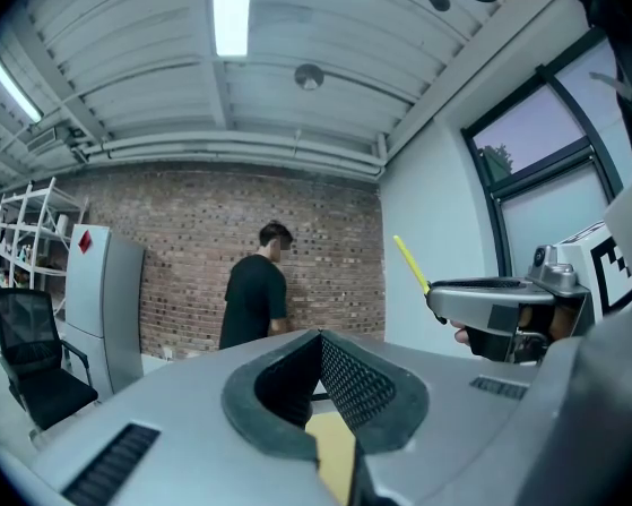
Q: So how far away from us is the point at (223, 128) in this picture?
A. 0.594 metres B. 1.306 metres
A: B.
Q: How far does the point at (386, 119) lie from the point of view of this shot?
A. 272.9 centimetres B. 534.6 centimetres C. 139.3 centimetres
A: C.
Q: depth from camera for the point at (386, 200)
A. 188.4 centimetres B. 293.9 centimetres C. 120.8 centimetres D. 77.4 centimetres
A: A.
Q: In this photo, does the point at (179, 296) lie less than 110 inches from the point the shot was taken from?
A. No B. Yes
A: B.
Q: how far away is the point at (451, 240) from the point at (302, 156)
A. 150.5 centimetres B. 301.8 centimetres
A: A.
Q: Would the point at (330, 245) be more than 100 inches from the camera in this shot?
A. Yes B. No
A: B.
